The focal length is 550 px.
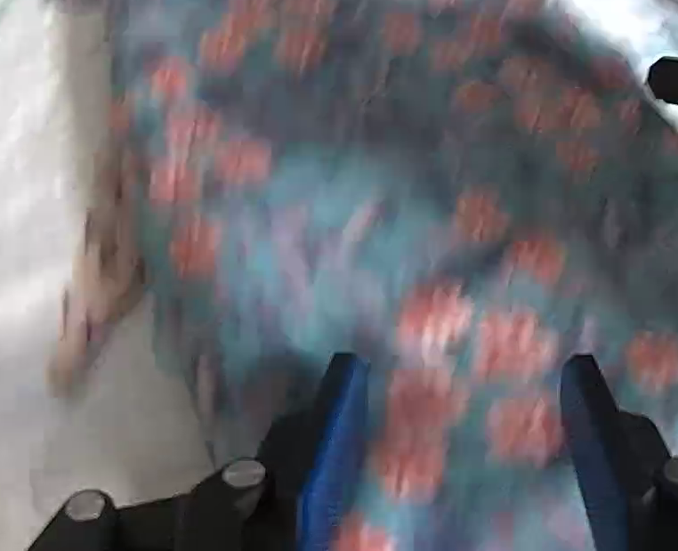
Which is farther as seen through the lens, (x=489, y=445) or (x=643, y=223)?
(x=643, y=223)

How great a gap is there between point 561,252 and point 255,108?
0.108 metres

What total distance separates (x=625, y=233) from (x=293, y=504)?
13.6cm

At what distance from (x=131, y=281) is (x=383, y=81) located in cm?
11.0

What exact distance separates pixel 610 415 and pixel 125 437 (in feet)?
0.406

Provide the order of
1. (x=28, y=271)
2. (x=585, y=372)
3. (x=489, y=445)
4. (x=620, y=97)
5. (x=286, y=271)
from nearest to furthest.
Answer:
1. (x=585, y=372)
2. (x=489, y=445)
3. (x=286, y=271)
4. (x=28, y=271)
5. (x=620, y=97)

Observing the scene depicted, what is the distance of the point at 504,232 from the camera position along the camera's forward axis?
0.154 meters

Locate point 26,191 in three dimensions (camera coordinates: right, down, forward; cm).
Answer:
(-11.7, -2.7, 17.8)

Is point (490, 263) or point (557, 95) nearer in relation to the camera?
point (490, 263)

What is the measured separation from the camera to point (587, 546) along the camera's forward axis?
109mm

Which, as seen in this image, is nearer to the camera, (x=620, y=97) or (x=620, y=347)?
(x=620, y=347)

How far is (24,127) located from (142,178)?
86mm

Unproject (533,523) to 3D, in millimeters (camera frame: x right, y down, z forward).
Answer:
(42, 58, 112)

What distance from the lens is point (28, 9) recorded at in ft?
0.759

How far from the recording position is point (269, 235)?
0.148 meters

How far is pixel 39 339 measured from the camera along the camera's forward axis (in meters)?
0.153

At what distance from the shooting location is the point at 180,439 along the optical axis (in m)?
0.144

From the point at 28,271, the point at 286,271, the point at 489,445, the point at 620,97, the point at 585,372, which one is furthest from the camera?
the point at 620,97

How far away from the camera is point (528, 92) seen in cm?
19.4

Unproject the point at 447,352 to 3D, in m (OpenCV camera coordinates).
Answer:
(0.027, 0.020, 0.135)

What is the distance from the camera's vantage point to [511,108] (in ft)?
0.614

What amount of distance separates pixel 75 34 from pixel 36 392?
169 mm

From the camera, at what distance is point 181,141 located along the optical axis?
164 millimetres
